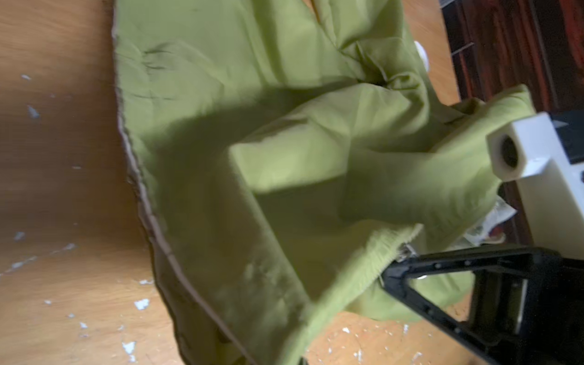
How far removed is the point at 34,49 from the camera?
0.19 m

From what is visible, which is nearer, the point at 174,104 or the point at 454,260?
the point at 454,260

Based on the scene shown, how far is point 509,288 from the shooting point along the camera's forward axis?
0.568 ft

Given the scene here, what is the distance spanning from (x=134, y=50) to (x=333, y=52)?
0.712 ft

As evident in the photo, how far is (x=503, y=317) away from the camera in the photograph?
0.17m

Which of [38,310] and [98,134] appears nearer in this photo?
[38,310]

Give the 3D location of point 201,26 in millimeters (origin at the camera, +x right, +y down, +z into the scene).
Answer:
(-78, -124, 271)

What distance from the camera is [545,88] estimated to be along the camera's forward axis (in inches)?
25.58

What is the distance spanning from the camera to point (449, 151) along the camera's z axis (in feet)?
0.90

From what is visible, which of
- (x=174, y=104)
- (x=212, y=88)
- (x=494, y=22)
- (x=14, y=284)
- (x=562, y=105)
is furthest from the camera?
(x=494, y=22)

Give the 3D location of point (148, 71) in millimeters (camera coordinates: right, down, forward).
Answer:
(-106, -76, 228)

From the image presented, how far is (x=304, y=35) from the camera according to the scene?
1.103ft

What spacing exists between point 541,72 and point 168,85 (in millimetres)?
736

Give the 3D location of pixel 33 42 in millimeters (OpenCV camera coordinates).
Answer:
(-165, -83, 195)

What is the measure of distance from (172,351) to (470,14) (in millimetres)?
869

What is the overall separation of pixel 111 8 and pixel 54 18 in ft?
0.14

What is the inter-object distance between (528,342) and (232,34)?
0.30m

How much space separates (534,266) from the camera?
16.5 cm

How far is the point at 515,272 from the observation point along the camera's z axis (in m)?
0.17

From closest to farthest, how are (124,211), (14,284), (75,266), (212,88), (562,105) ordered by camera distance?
(14,284), (75,266), (124,211), (212,88), (562,105)

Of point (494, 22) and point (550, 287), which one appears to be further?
point (494, 22)

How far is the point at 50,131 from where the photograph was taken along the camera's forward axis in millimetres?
189

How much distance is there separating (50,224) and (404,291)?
217mm
